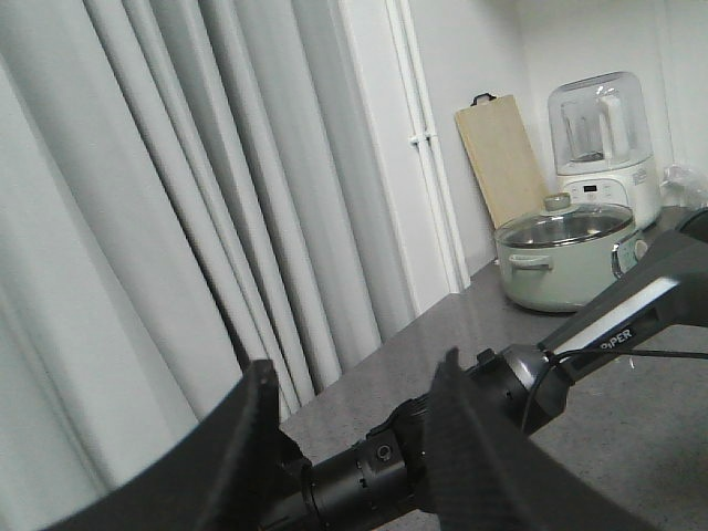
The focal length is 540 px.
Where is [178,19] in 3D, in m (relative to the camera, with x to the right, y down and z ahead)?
(-0.241, -0.307, 0.754)

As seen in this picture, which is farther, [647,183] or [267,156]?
[647,183]

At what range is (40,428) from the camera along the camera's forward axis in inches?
24.05

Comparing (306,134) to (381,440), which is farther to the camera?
(306,134)

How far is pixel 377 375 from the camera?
0.92 meters

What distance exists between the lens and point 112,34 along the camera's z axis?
27.17 inches

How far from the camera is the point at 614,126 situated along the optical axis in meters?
1.21

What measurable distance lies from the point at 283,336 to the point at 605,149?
2.789 ft

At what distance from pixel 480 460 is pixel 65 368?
2.177 ft

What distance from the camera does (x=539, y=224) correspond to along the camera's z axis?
1054mm

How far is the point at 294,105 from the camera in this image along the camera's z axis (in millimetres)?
908

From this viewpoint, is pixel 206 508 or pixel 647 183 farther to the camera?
pixel 647 183

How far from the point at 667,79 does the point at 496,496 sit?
57.95 inches

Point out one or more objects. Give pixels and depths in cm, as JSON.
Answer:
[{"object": "pot", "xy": [566, 258], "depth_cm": 90.7}, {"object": "blender", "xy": [603, 133], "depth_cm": 123.3}, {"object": "wooden board", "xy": [503, 155], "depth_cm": 132.2}]

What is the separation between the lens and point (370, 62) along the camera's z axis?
1.03 meters

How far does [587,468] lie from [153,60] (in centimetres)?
72.4

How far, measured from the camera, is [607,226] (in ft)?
3.13

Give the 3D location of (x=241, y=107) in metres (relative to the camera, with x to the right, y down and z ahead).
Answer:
(-0.171, -0.206, 0.830)
